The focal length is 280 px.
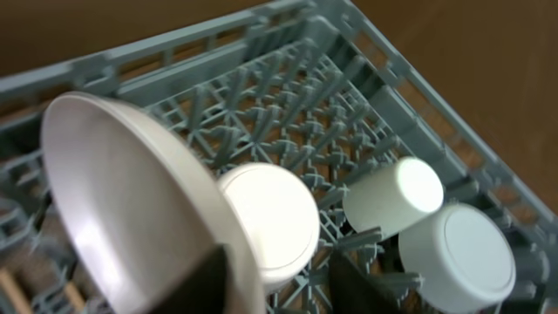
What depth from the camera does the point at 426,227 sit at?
0.292 m

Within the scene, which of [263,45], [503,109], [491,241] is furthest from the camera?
[503,109]

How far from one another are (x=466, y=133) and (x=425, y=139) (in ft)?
0.182

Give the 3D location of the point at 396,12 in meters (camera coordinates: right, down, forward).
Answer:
(0.201, -0.240, 0.471)

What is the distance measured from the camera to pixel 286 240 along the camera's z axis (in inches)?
8.94

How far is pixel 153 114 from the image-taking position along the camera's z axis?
31.3cm

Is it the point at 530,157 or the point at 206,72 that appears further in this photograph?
the point at 530,157

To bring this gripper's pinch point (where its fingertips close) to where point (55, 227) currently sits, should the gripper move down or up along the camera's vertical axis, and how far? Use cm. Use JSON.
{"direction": "down", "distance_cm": 2.8}

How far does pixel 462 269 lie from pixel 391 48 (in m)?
0.279

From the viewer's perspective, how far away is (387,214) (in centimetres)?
28.4

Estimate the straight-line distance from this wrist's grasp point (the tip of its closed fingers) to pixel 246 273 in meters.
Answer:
0.017

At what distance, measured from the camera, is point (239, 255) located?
0.343ft

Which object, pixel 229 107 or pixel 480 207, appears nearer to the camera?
pixel 229 107

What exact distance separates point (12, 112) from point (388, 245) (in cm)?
38.3

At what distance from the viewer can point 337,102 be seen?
41.9cm

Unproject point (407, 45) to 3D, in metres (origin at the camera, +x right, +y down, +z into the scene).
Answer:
(0.226, -0.190, 0.485)

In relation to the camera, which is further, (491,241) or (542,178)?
(542,178)

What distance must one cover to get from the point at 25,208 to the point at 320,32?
0.399m

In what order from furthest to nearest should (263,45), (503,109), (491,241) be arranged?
(503,109)
(263,45)
(491,241)

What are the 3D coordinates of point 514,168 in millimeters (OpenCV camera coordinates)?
(388, 21, 456)

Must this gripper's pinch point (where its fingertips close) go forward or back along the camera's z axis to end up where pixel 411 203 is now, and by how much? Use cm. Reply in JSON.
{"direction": "forward", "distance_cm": 17.0}

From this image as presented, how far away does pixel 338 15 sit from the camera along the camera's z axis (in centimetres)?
40.0

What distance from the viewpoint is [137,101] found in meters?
0.291

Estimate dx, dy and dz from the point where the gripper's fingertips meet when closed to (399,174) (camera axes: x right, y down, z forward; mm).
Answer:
(117, -18, 173)

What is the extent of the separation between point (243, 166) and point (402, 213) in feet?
0.533

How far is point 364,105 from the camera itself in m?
0.428
